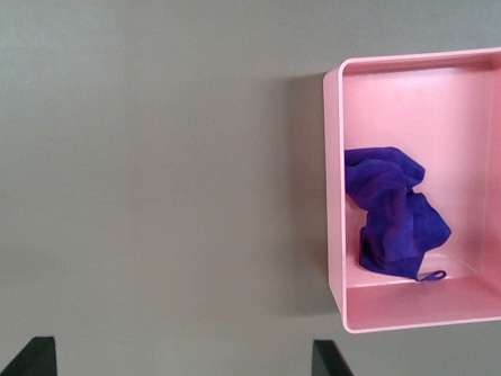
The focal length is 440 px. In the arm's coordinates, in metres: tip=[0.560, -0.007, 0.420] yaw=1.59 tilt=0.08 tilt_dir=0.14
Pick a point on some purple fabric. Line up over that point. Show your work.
Purple fabric: pixel (403, 227)
Where the gripper would land: (203, 174)
Gap right in the image ~ 0.243 m
Gap up in the image ~ -0.059 m
Image right, in the arm's axes = (cos(yaw), sin(yaw)) = (cos(1.59), sin(1.59)) = (-0.019, 1.000)
Image up, in the arm's axes = (-sin(yaw), cos(yaw)) = (-1.000, -0.019)
Move = gap right * image right + gap up * image up = 0.243 * (-0.019, 1.000) + (-0.059) * (-1.000, -0.019) = (0.054, 0.244) m
New position = tip + move = (0.560, -0.007) + (0.054, 0.244) = (0.614, 0.237) m
Length of the move = sqrt(0.054**2 + 0.244**2) = 0.250 m
Lined up before the move (within 0.02 m)? 0.250 >= 0.02, so no
